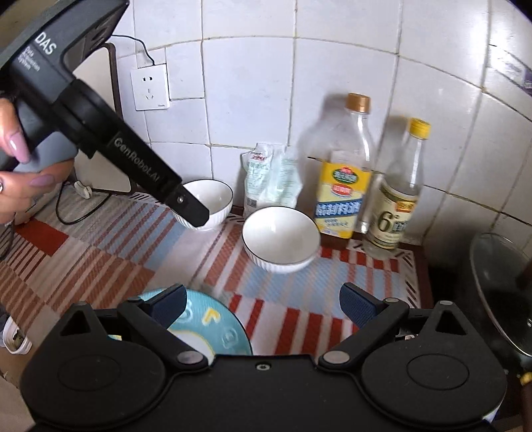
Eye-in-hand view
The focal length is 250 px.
Prompt: I'm about to grab the white bowl at [279, 237]. How wide is it in m? Answer in a sentence.
Response: The white bowl at [279, 237] measures 0.116 m across.

Prompt: How far away does the white bowl at [279, 237] sit from the point where this was shot in m? Answer in a sentence.
Response: From where the picture was taken, the white bowl at [279, 237] is about 0.406 m away.

